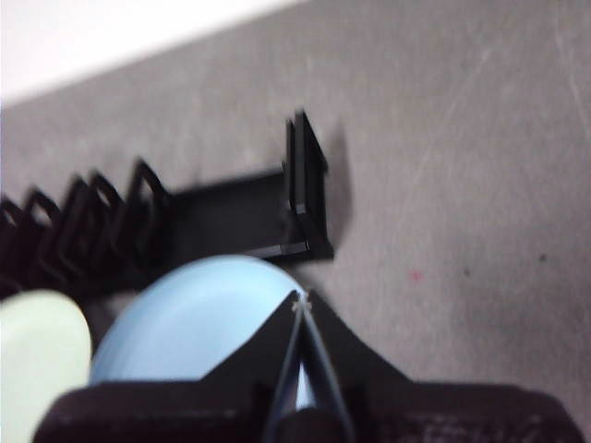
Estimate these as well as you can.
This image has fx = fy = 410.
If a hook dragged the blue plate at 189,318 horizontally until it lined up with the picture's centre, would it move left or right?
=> Right.
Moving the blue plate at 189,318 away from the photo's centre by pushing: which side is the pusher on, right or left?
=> Right.
